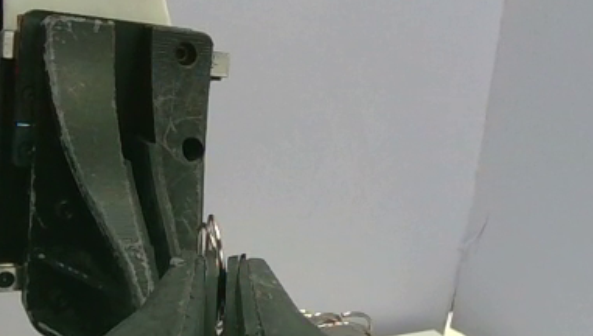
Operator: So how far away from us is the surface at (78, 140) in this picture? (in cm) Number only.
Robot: 19.3
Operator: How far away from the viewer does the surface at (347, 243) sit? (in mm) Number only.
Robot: 932
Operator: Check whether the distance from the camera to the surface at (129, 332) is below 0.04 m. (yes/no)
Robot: no
